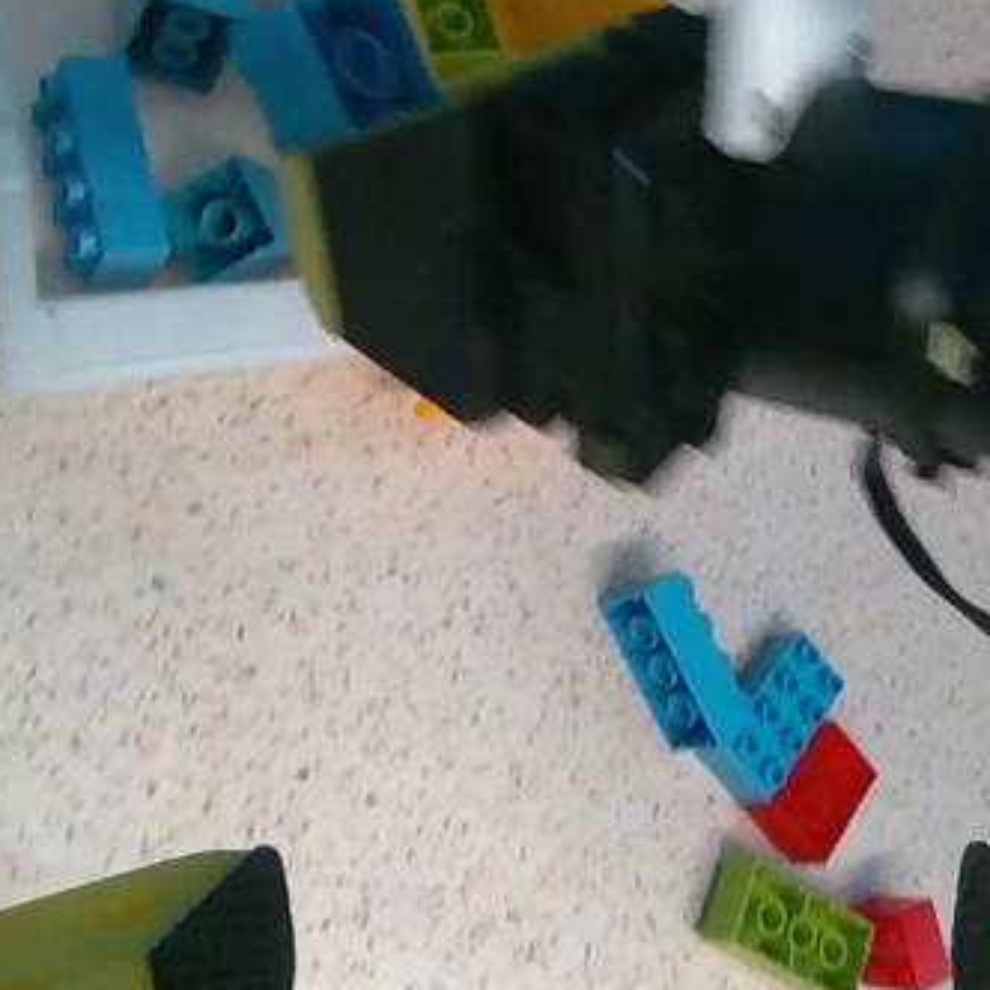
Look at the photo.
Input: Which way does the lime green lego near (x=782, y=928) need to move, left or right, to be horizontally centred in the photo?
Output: Left
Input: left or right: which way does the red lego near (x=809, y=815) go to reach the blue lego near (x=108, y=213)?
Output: Left
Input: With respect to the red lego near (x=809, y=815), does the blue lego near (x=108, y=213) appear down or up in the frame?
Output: Up
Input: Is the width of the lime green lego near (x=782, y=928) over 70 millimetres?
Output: Nope
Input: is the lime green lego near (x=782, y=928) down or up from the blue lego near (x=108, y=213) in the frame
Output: Down
